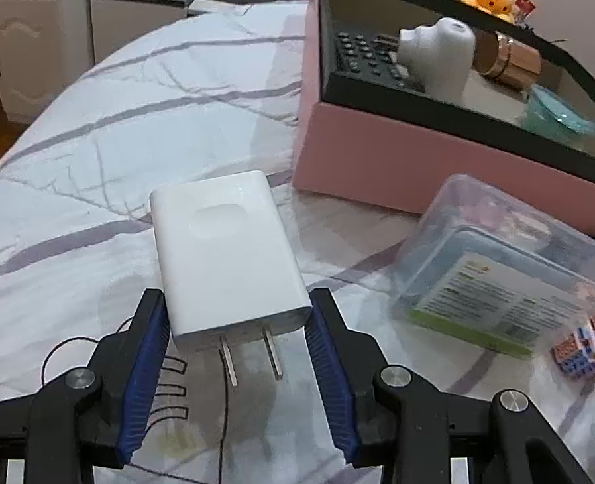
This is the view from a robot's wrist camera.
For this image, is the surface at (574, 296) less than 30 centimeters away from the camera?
Yes.
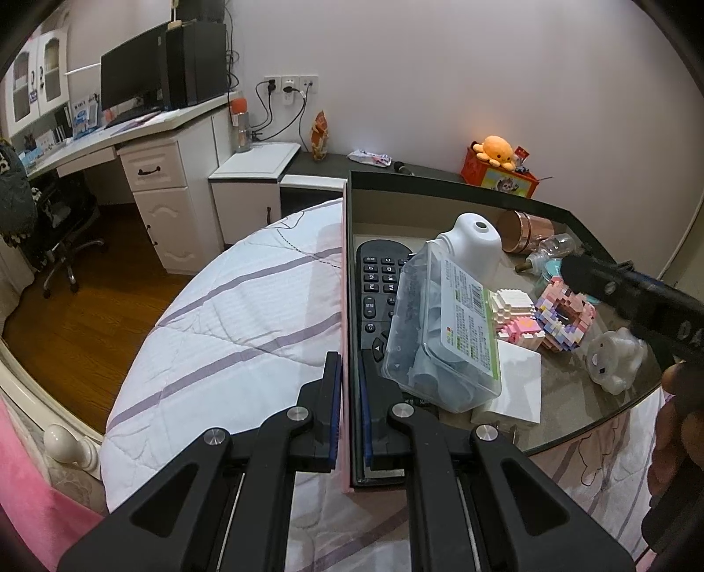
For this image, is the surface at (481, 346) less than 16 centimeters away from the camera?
Yes.
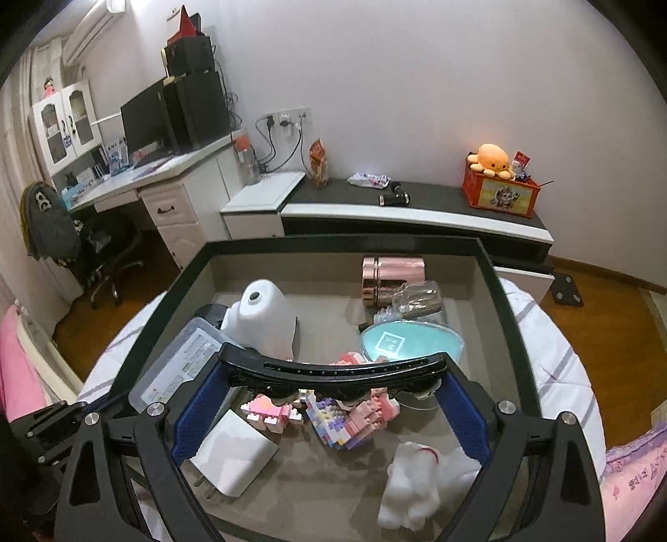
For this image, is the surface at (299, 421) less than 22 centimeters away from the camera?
Yes.
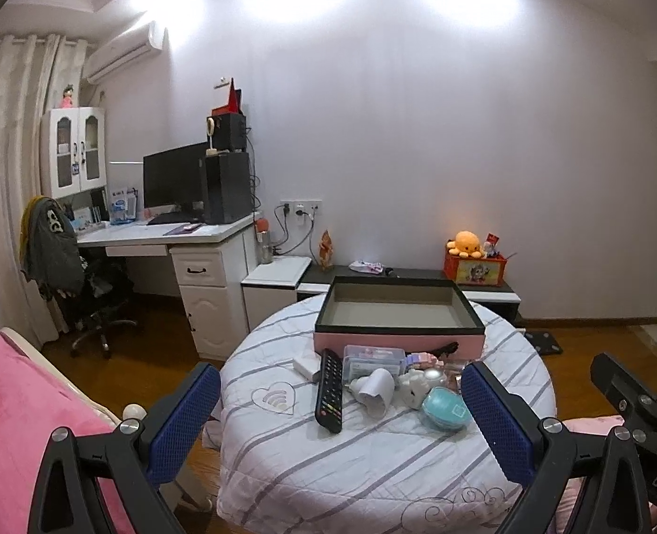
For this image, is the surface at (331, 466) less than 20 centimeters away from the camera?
No.
